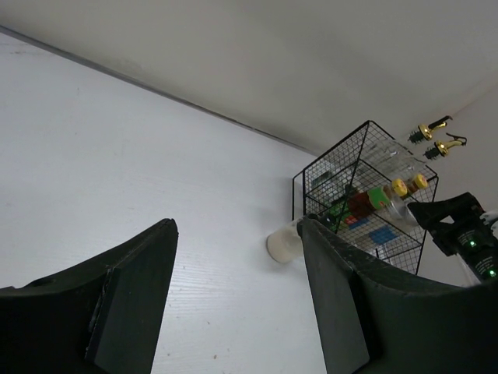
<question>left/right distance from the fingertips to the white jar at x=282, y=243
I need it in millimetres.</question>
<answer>right by 66</answer>
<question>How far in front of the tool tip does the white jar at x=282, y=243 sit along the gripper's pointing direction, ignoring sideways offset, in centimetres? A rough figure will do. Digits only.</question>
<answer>20</answer>
